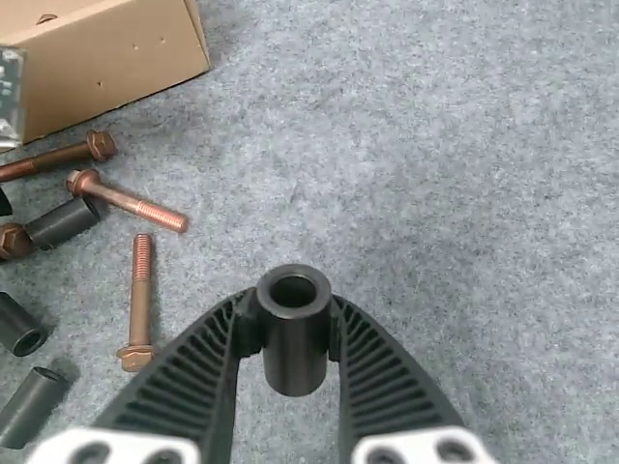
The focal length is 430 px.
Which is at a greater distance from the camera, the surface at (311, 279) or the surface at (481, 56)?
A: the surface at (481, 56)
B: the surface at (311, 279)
A
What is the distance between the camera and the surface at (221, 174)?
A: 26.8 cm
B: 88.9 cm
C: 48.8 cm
A
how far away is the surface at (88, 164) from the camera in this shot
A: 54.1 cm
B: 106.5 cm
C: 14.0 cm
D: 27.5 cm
D
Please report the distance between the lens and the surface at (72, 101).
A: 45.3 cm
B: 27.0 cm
B
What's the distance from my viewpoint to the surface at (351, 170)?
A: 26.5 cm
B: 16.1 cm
A
